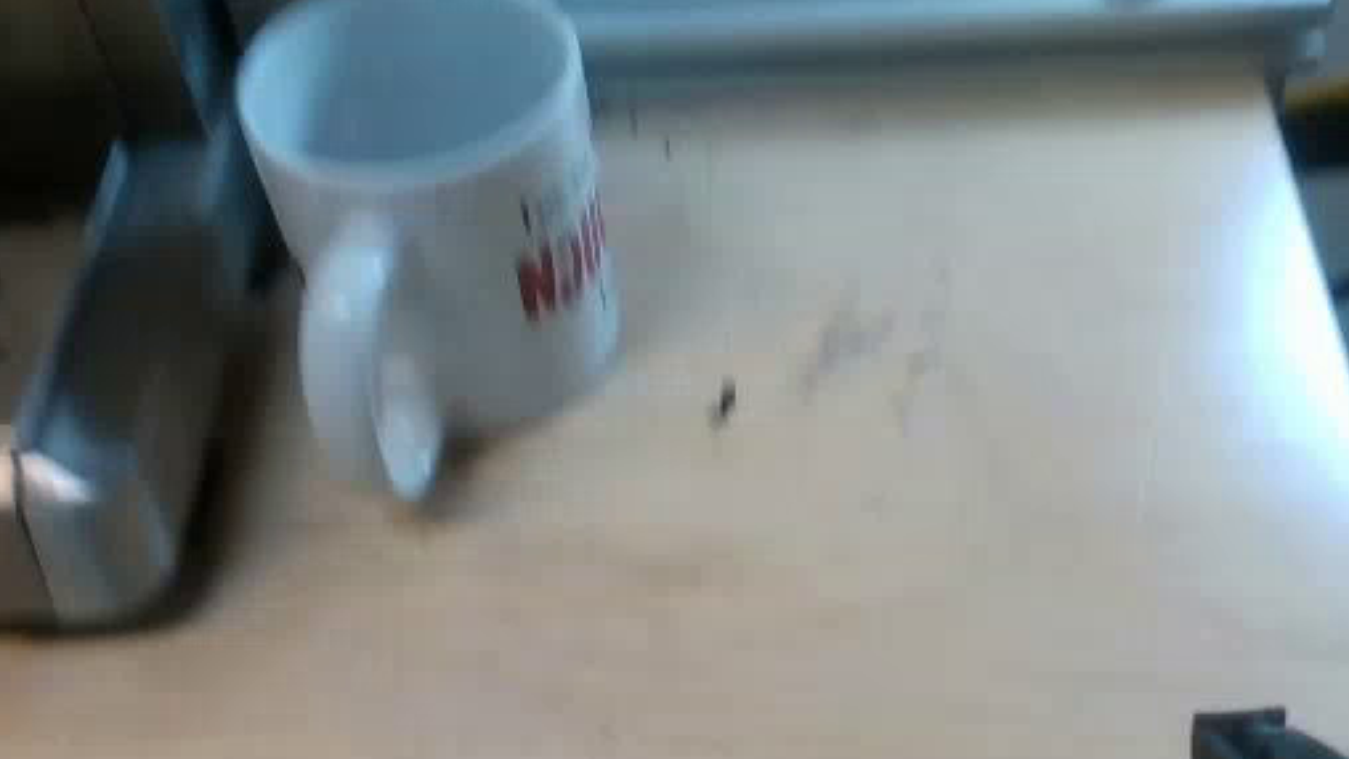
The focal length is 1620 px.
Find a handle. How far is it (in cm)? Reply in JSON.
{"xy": [367, 388], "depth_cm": 36.2}
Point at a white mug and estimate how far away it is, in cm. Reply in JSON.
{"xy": [415, 110], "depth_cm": 43.1}
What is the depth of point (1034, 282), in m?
0.457
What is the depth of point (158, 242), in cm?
41.3
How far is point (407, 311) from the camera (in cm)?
38.0
